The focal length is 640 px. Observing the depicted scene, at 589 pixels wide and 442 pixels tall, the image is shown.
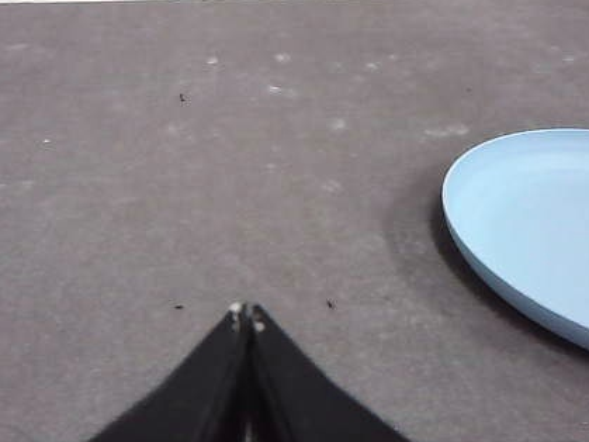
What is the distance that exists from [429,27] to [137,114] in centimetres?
34.3

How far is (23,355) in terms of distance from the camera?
0.911 feet

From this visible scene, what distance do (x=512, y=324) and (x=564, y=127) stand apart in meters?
0.234

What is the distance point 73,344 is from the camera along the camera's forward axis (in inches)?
11.21

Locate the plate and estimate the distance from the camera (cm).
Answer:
(572,231), 36.4 cm

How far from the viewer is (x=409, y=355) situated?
0.290m

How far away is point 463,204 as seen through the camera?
14.57 inches

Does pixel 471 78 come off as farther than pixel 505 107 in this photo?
Yes

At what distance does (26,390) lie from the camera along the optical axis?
0.859 ft

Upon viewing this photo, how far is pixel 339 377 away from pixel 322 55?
1.276ft

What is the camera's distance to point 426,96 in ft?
1.723

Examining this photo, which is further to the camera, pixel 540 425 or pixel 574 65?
pixel 574 65

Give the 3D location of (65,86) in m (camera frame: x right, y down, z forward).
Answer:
(-0.192, -0.113, 0.520)

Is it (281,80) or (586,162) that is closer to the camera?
(586,162)

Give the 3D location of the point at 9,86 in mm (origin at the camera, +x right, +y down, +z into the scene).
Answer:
(-239, -112, 517)

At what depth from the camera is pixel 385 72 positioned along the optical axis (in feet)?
1.849

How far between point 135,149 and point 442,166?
0.208 metres

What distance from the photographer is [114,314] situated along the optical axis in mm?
301
